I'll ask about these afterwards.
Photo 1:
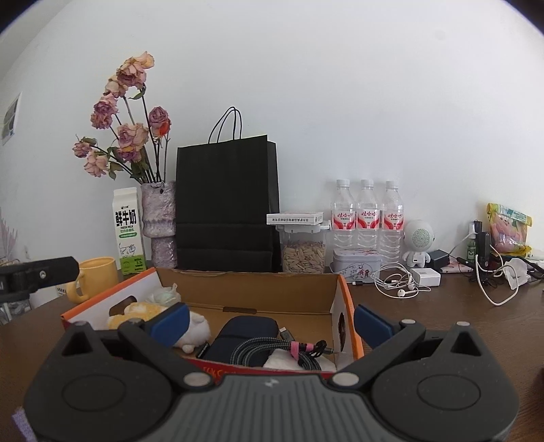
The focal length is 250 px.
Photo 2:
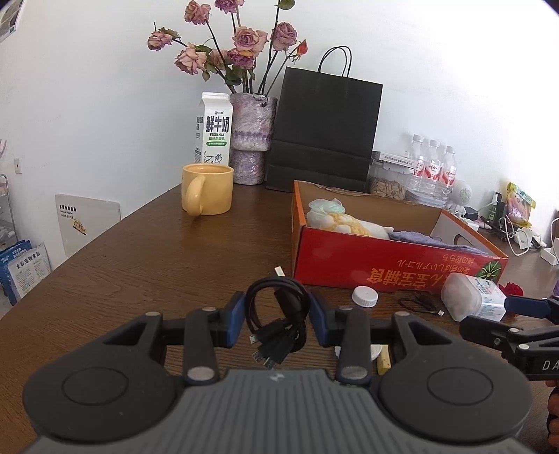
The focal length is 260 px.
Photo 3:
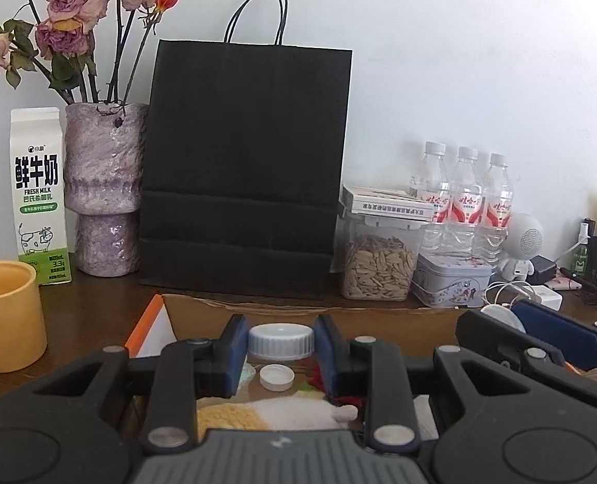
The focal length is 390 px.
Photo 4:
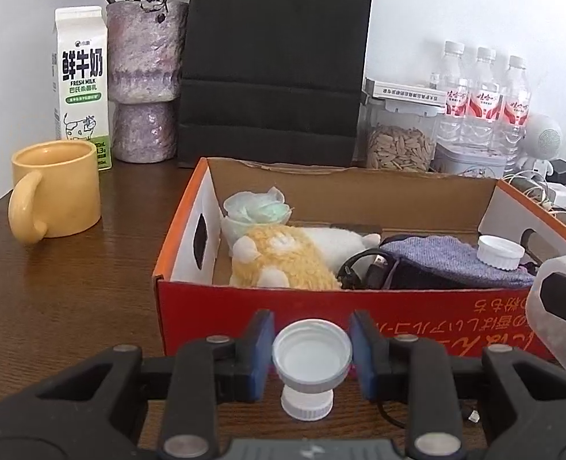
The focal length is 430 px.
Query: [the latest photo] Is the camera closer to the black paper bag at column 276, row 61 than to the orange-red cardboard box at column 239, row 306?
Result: Nope
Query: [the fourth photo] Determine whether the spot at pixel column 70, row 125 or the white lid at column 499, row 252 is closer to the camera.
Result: The white lid at column 499, row 252
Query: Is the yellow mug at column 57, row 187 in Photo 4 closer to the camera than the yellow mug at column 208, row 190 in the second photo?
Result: Yep
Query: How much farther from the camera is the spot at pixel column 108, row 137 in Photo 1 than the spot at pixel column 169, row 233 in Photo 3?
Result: 254 millimetres
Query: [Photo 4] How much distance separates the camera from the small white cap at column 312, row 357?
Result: 129 millimetres
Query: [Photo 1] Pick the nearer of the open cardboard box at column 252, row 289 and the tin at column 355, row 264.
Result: The open cardboard box
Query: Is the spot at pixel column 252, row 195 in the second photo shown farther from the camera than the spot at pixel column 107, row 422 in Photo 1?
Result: Yep
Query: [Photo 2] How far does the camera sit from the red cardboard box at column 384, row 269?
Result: 282 millimetres
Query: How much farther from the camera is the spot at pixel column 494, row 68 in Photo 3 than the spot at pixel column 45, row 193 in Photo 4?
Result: 200 millimetres
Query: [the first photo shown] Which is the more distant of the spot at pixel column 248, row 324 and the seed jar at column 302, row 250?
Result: The seed jar at column 302, row 250
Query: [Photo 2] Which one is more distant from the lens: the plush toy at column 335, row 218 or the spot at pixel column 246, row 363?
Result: The plush toy at column 335, row 218
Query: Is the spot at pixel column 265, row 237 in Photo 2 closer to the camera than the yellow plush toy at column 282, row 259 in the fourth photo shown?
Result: Nope
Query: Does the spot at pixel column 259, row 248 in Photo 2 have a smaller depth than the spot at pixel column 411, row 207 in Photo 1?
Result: Yep
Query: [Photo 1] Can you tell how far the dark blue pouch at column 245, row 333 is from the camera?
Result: 289 millimetres
